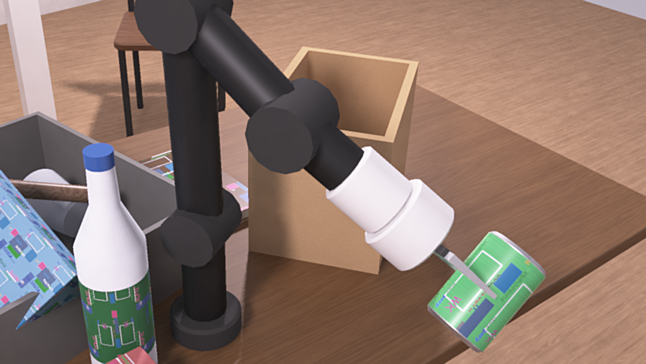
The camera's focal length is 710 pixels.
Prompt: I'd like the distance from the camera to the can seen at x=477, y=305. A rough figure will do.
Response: 0.71m

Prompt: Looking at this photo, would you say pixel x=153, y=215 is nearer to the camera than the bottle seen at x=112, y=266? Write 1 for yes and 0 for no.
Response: 0

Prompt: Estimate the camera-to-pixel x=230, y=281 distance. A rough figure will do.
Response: 1.02m

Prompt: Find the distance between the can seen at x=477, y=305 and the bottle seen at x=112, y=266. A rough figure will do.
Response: 0.38m

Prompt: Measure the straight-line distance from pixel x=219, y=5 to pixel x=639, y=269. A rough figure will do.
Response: 2.15m

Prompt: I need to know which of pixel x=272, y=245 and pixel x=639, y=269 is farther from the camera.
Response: pixel x=639, y=269

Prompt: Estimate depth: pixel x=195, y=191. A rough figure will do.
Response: 0.79m

